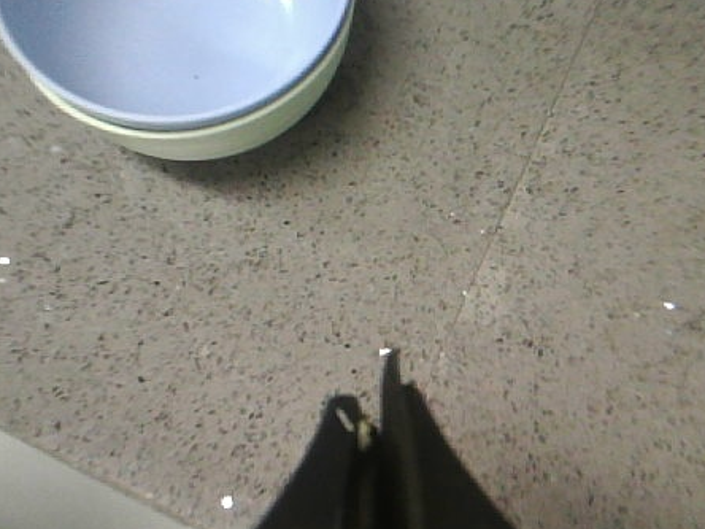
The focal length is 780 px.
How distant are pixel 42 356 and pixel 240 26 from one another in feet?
0.536

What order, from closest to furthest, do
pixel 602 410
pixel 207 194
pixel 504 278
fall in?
1. pixel 602 410
2. pixel 504 278
3. pixel 207 194

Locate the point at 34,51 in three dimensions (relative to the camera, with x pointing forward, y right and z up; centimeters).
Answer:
(28.5, -11.6, 7.7)

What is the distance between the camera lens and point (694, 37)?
34.7 cm

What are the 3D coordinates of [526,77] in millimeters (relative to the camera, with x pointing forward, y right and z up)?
(344, 77, 83)

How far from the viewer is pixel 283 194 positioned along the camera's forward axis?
0.329 m

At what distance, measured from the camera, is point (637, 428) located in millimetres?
287

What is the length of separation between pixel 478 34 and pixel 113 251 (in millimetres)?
188

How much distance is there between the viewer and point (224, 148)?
0.295 meters

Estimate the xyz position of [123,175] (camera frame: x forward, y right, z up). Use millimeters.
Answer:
(336, -98, 38)

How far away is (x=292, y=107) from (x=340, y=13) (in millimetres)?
38

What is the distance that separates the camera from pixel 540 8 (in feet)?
1.171

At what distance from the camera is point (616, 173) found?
32.5cm

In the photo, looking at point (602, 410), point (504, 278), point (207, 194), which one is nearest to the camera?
point (602, 410)

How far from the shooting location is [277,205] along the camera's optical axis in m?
0.328

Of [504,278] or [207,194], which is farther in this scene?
[207,194]

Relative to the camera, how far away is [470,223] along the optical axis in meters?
0.320

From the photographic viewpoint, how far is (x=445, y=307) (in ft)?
1.010

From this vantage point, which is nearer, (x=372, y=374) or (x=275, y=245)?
(x=372, y=374)

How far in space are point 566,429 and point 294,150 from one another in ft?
0.520

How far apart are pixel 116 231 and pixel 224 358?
2.88 inches

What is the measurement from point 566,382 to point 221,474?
0.132 m

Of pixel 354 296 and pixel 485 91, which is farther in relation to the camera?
pixel 485 91
